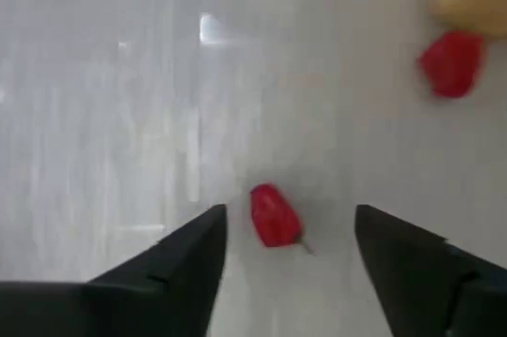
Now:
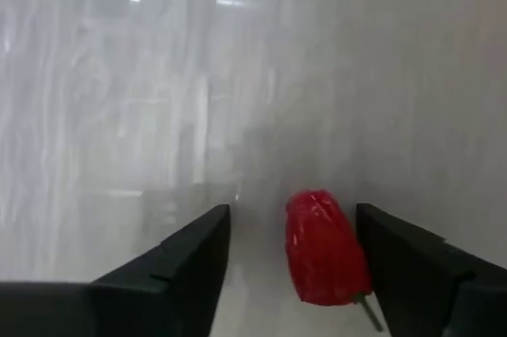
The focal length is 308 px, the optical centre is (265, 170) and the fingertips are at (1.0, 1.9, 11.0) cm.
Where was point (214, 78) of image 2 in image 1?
[202, 111]
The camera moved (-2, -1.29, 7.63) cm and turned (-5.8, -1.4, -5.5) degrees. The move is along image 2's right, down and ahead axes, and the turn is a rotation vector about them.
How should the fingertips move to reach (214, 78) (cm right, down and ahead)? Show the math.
Same point in image 1: (202, 111)
Lens distortion: too large to triangulate
Depth ≈ 10.5 cm
Right of the camera = (x - centre x) · depth / focal length = (214 - 265) · 10.5 / 308 = -1.7 cm
Down from the camera = (y - centre y) · depth / focal length = (78 - 170) · 10.5 / 308 = -3.1 cm
From the fingertips = (right, down, depth) - fingertips = (-1.7, -3.1, 10.5) - (1.0, 1.9, 11.0) = (-2.7, -5.0, -0.5) cm
Between the fingers? no
